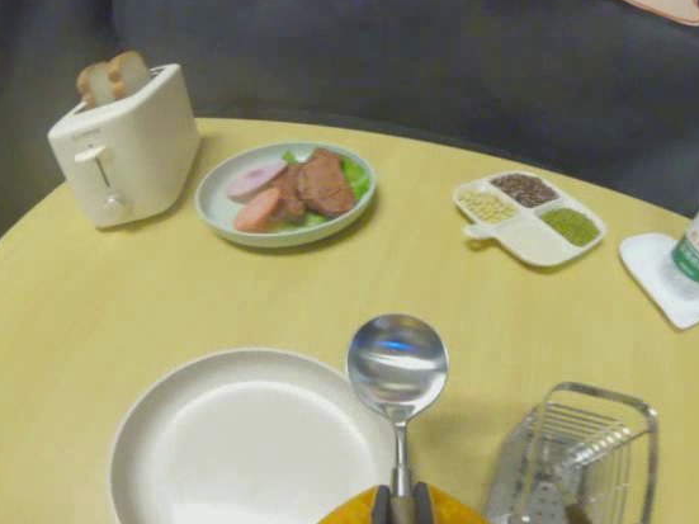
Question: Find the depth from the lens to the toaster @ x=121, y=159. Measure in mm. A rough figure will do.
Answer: 413 millimetres

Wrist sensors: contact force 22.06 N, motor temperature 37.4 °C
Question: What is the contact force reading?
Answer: 22.06 N

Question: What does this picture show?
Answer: A gripper holds a metal spoon over a yellow table set with dishes, food and a few kitchen items.

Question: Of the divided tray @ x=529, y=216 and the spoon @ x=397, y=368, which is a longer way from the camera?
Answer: the divided tray

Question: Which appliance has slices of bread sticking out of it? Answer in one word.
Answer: Toaster

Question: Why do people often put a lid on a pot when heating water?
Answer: The lid keeps heat in, so the water boils sooner.

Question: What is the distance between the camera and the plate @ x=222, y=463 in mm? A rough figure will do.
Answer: 261 millimetres

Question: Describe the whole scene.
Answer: A yellow table with a curved edge holds a white toaster with bread, a dish of meat and greens, a divided dish of beans, an empty white plate and a wire basket. A metal spoon is held out in the foreground. Behind the table there is a dark surface.

